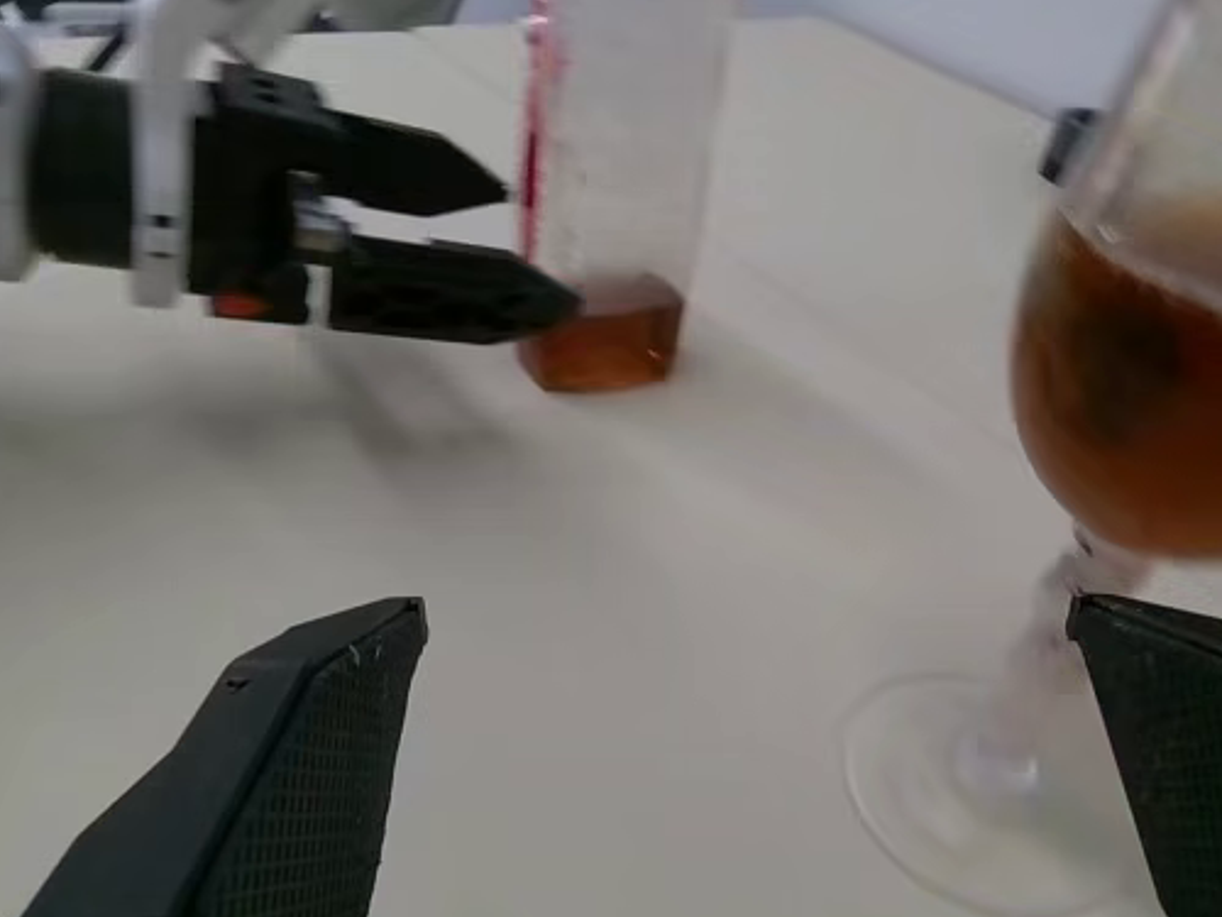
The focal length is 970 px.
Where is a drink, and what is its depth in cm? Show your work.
Pixel: (619, 348)
Edge pixels: (533, 377), (679, 322)
Size in the image = sqrt((679 - 533)**2 + (377 - 322)**2) = 156 px
Physical size ~ 5.5 cm
Depth = focal length * physical size / size in the image = 970 * 5.5 / 156 = 34.2 cm
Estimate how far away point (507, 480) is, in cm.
29.5
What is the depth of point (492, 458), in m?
0.302
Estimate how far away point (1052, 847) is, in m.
0.220
